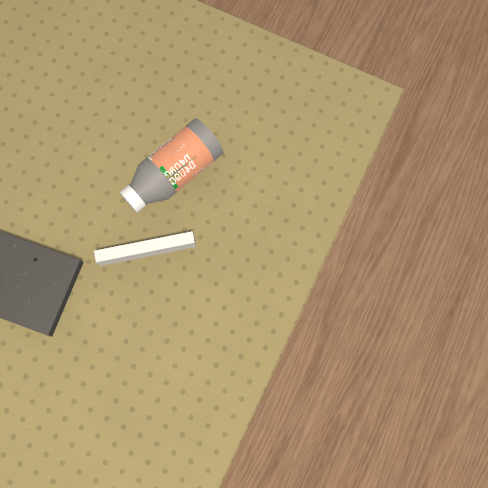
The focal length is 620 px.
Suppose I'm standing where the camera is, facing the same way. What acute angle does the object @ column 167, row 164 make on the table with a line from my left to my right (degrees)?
42°.
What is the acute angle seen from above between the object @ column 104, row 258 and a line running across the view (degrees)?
11°.
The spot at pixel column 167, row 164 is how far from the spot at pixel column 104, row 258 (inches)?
5 in.
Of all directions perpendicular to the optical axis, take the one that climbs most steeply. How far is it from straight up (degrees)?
77°.
